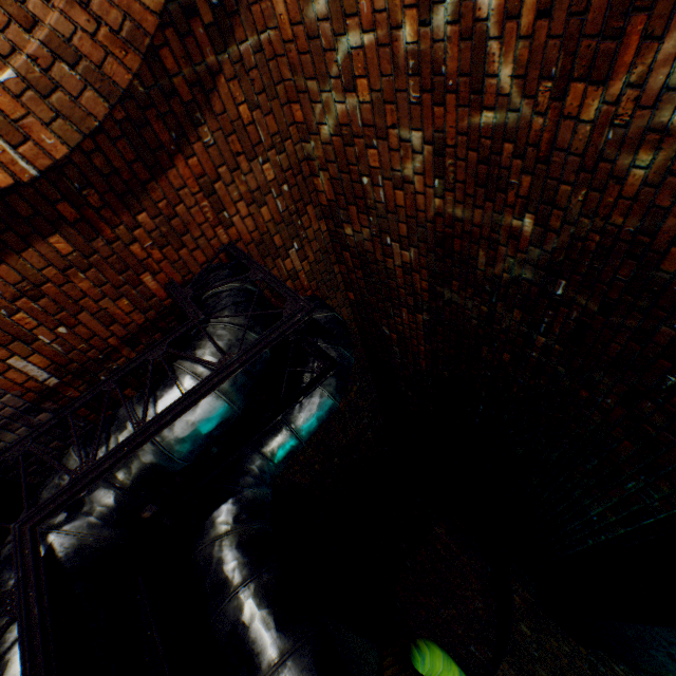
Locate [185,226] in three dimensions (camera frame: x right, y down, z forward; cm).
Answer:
(-126, -92, 280)

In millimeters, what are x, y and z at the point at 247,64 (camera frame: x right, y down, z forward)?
(-665, -2010, 2488)

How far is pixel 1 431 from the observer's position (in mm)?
2721

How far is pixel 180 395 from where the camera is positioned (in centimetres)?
228

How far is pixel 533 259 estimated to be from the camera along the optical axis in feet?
7.62

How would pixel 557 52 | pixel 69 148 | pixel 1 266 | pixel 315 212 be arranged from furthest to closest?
pixel 315 212 > pixel 1 266 > pixel 69 148 > pixel 557 52

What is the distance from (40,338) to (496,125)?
3445 millimetres

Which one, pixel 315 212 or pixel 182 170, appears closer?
pixel 182 170

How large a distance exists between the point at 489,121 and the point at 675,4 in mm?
822

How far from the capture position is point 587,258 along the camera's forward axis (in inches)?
79.7

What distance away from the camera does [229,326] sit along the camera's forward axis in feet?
8.46

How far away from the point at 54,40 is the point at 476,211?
8.73ft

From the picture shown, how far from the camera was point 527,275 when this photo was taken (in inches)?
96.4

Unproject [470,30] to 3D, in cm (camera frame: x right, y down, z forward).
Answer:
(68, -157, 172)

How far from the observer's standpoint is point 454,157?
89.1 inches

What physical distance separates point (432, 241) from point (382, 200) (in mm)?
565

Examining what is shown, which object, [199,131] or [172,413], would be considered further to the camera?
[199,131]

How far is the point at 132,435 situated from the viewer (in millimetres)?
2016

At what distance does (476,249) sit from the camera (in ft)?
8.71

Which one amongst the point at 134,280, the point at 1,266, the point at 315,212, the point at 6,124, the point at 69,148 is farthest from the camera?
the point at 315,212

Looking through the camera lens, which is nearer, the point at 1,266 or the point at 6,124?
the point at 6,124

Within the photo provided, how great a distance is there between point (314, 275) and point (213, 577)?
298cm

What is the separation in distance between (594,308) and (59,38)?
347 centimetres
